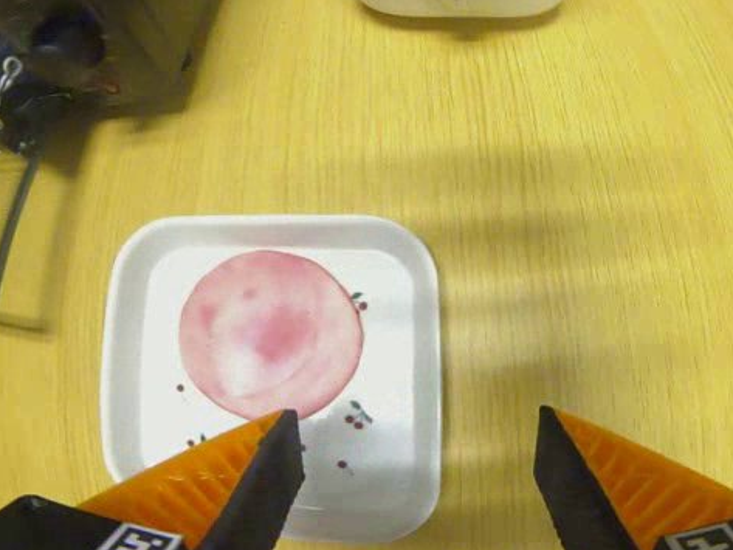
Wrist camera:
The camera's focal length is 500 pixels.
the spot at (x=619, y=127) depth estimate (inches): 8.3
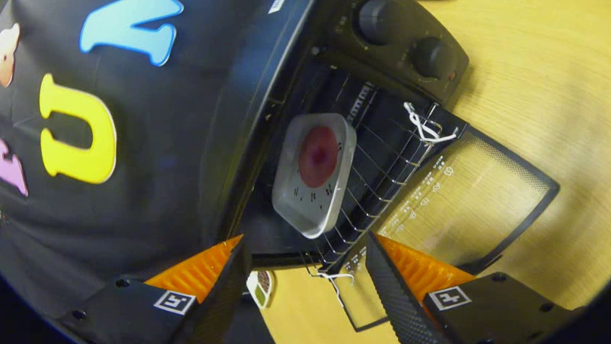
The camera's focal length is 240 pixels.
the spot at (x=197, y=3) depth estimate (inches): 14.4
